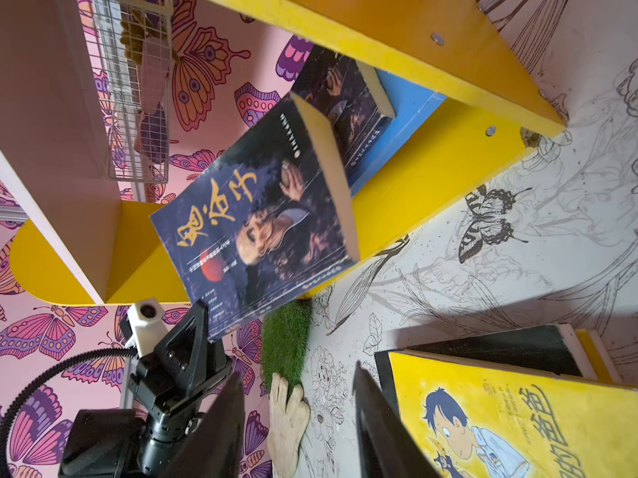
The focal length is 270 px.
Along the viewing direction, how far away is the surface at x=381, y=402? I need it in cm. Somewhere near 7.9 centimeters.
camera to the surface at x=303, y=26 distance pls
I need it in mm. About 129 millimeters.
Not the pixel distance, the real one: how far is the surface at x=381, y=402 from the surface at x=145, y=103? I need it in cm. That's roughly 38.8 centimeters.
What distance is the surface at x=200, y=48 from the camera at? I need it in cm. The depth is 42.2 centimeters.
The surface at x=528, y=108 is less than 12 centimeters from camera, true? Nope.
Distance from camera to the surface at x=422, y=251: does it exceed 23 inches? Nope.
